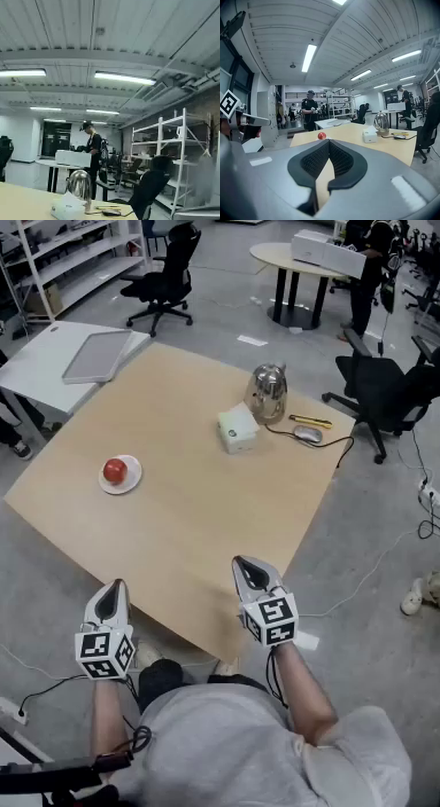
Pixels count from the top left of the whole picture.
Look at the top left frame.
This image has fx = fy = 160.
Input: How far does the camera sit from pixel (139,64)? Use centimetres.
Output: 309.0 cm
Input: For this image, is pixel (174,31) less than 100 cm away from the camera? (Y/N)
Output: N
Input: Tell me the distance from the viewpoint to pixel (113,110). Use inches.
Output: 220.9 in
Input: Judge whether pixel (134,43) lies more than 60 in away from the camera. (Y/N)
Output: Y
